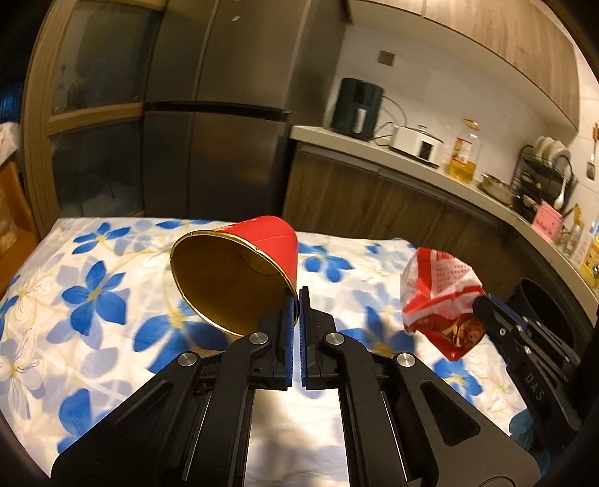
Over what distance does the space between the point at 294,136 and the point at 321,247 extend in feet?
1.79

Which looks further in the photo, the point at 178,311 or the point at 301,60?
the point at 301,60

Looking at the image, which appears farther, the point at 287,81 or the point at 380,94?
the point at 380,94

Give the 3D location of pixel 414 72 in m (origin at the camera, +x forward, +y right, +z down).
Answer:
(0.930, 0.680, -0.960)

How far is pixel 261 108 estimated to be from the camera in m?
0.65

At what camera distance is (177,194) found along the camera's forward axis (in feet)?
2.95

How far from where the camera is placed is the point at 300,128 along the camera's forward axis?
2.470ft

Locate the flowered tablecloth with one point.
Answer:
(94, 296)

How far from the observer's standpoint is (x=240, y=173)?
2.541 ft

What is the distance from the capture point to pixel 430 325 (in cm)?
15.0

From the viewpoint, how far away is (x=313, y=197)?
0.88 metres

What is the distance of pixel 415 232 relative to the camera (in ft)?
2.67

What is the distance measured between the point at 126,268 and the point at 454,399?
0.32 meters

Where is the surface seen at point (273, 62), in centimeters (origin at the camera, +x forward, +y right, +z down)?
(56.1, -7.5, -55.4)

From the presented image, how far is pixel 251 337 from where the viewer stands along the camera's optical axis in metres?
0.08

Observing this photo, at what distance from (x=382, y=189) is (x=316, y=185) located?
247 mm

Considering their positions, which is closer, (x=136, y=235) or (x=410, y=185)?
(x=136, y=235)

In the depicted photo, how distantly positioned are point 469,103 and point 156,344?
5.392 ft
